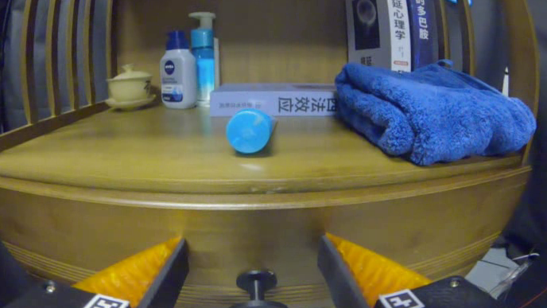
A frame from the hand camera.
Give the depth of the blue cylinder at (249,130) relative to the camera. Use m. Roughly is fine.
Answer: 0.18 metres.
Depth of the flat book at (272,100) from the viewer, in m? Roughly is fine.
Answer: Its depth is about 0.32 metres.
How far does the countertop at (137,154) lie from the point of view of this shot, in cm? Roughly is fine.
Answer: 19 centimetres.
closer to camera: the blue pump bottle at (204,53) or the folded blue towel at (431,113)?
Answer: The folded blue towel, it seems.
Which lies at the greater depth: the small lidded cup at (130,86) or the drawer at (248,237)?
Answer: It would be the small lidded cup.
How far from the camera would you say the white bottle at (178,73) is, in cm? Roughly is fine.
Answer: Roughly 37 centimetres from the viewpoint.
